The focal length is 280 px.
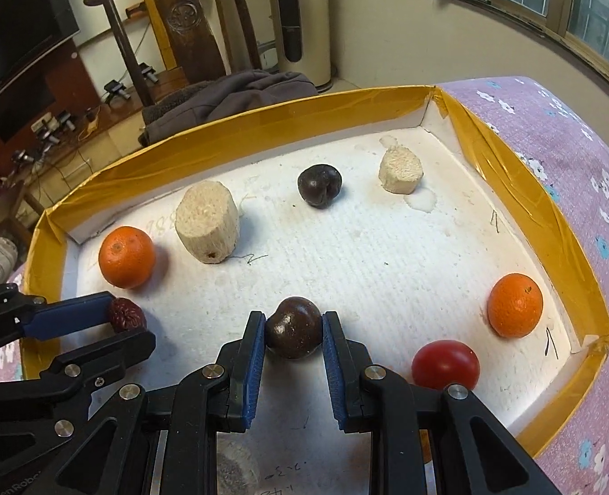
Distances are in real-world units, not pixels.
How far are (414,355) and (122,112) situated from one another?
1660 millimetres

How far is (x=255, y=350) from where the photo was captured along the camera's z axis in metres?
0.09

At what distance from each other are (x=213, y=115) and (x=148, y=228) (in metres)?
0.51

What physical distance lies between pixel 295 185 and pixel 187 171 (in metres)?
0.07

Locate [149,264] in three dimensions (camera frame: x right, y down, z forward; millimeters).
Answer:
(-83, 9, 132)

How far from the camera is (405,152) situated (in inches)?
6.55

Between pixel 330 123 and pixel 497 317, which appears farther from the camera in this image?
pixel 330 123

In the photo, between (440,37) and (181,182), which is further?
(440,37)

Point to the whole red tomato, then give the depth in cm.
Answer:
(445,364), 9.7 cm

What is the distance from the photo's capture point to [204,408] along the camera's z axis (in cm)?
6.1

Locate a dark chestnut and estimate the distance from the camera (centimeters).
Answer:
(293, 328), 11.2 centimeters

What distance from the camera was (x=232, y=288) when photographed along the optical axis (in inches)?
5.56

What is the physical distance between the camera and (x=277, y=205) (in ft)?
0.55

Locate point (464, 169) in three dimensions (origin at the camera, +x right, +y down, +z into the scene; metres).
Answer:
(0.123, -0.059, 0.181)

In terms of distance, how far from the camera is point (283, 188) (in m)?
0.17

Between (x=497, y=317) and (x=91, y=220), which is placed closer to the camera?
(x=497, y=317)

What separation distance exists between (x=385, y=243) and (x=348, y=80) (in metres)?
1.96

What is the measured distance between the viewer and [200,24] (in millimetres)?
531

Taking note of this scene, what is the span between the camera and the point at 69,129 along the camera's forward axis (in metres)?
1.12
